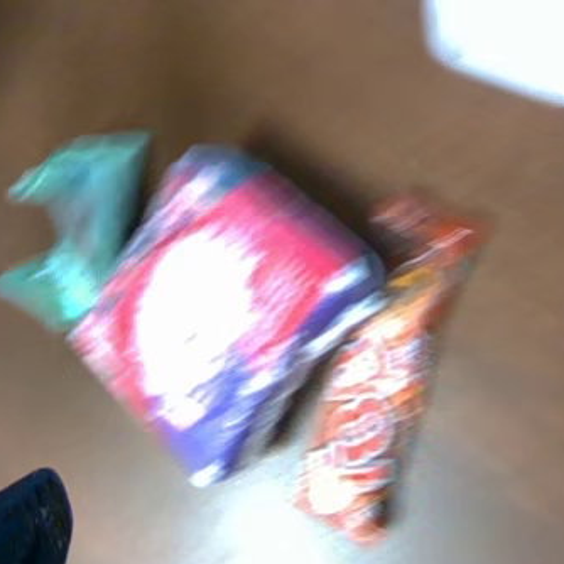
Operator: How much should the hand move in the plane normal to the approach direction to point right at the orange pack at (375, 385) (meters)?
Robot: Right: 0.024 m, then down: 0.085 m
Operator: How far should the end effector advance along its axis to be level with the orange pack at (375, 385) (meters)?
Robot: Approximately 0.167 m
